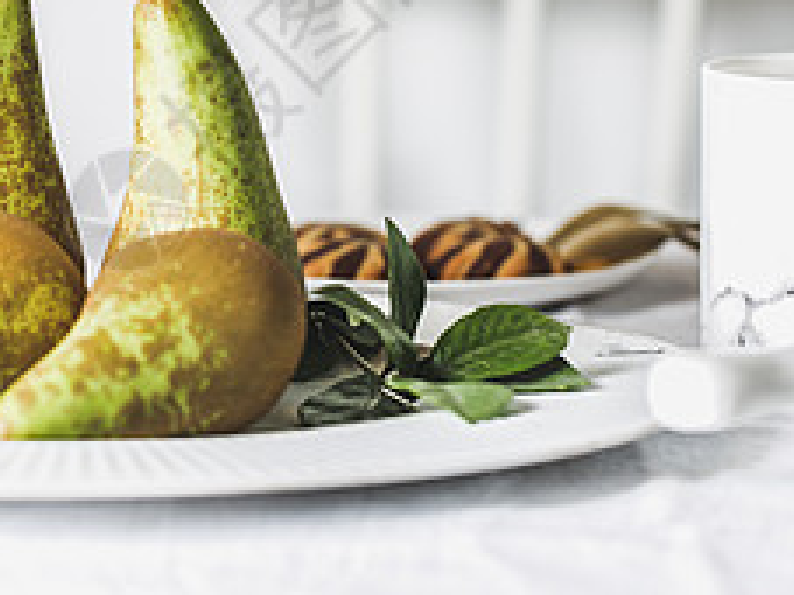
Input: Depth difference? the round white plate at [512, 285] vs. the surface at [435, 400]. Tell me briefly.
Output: 9.2 inches, approximately.
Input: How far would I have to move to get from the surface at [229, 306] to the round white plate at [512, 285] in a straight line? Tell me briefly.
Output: It comes to 10.2 inches.
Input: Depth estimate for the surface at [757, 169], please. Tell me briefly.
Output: About 34.2 inches from the camera.
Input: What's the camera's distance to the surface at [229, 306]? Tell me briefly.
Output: 29.6 inches, roughly.
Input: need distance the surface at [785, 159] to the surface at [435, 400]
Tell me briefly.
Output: They're about 6.1 inches apart.
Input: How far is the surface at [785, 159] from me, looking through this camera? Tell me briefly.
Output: Roughly 33.9 inches from the viewpoint.
